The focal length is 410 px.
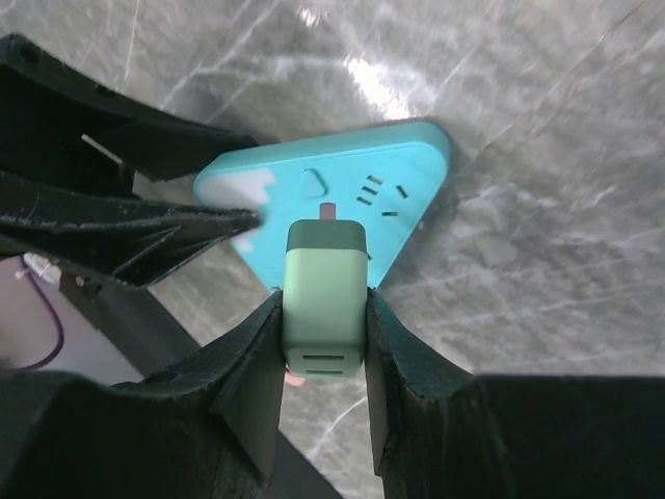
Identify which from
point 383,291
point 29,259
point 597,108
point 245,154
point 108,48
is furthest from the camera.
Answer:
point 29,259

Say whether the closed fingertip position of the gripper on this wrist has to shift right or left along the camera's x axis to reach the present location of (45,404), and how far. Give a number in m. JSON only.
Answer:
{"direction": "left", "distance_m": 0.018}

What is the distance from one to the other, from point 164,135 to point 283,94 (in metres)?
0.071

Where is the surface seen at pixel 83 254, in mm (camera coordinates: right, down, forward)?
(-123, 3, 195)

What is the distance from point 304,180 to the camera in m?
0.204

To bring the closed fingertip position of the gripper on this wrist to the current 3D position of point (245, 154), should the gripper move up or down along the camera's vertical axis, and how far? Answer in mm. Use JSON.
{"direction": "up", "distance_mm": 68}

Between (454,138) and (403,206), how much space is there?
4.5 cm

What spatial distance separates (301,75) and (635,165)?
6.75 inches

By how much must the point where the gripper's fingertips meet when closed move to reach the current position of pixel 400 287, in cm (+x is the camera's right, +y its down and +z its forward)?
(4.3, 0.7, 10.9)

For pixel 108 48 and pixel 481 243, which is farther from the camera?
pixel 108 48

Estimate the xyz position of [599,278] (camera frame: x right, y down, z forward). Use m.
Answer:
(0.129, 0.015, 0.202)

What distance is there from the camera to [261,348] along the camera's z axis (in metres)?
0.091

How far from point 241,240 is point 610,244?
19.3 centimetres

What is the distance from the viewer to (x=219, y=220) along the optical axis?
0.684 feet

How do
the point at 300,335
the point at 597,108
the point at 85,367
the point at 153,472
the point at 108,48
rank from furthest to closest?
the point at 85,367 → the point at 108,48 → the point at 597,108 → the point at 300,335 → the point at 153,472

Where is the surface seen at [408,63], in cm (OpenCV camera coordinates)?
(3.4, -9.1, 20.2)

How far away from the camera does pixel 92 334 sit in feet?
1.559

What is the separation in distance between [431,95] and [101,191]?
187 mm

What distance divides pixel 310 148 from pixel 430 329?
0.137m

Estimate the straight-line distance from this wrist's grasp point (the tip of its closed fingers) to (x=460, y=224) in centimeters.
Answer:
10.8

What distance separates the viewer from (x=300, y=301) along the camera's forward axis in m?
0.122

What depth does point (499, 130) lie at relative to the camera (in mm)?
196

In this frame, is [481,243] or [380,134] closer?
[380,134]

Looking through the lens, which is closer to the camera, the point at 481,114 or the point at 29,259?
the point at 481,114

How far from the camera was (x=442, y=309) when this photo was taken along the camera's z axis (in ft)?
0.822

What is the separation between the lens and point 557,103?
18.1 centimetres

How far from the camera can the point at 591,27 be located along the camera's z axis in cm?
16.5
